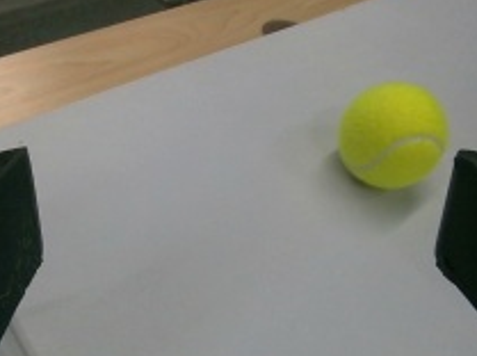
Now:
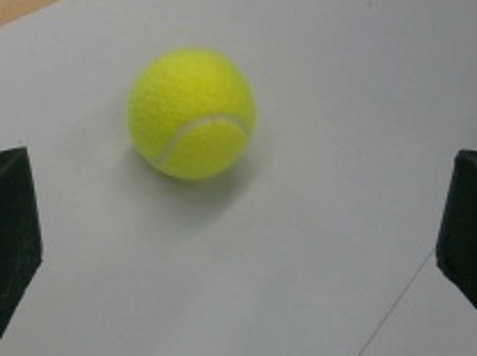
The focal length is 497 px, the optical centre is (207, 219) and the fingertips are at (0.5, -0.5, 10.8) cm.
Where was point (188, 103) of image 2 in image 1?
[405, 123]
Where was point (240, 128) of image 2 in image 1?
[438, 149]
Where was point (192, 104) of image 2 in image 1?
[408, 124]
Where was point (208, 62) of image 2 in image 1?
[419, 93]
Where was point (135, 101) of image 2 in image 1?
[354, 117]
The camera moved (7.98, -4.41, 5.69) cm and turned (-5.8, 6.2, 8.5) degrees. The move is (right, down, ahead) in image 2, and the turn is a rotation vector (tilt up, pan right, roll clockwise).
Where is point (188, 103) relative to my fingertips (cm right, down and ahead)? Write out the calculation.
Match in image 1: (405, 123)
Lens distortion: small
With the camera's turn undone = (405, 123) rotated by (5.8, -6.2, -8.5) degrees = (330, 50)
Disparity in x = 330 - 188 = 142 px
Pixels from centre = 330 - 207 = 123 px
Depth = (focal length * move right - pixels from centre * move ahead) / disparity = (497 * 7.98 - 123 * 5.69) / 142 = (3966.06 - 699.87) / 142 = 3266.19 / 142 = 23.0 cm
Right of the camera = (x - centre x) * depth / focal length = (188 - 207) * 23.0 / 497 = -0.9 cm
Down from the camera = (y - centre y) * depth / focal length = (103 - 219) * 23.0 / 497 = -5.4 cm
Offset = (right, down, depth) - fingertips = (-0.9, -5.4, 23.0) - (0.5, -0.5, 10.8) = (-1.4, -4.9, 12.2) cm
If I closed now, would that point be between the fingertips? no
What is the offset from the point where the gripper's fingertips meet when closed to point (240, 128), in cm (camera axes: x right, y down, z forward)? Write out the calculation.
Match in image 1: (438, 149)
Lens distortion: small
With the camera's turn undone = (438, 149) rotated by (5.8, -6.2, -8.5) degrees = (364, 72)
Disparity in x = 364 - 240 = 124 px
Pixels from centre = 364 - 207 = 157 px
Depth = (focal length * move right - pixels from centre * move ahead) / disparity = (497 * 7.98 - 157 * 5.69) / 124 = (3966.06 - 893.33) / 124 = 3072.73 / 124 = 24.8 cm
Right of the camera = (x - centre x) * depth / focal length = (240 - 207) * 24.8 / 497 = 1.6 cm
Down from the camera = (y - centre y) * depth / focal length = (128 - 219) * 24.8 / 497 = -4.5 cm
Offset = (right, down, depth) - fingertips = (1.6, -4.5, 24.8) - (0.5, -0.5, 10.8) = (1.1, -4.0, 14.0) cm
If I closed now, would that point be between the fingertips? no
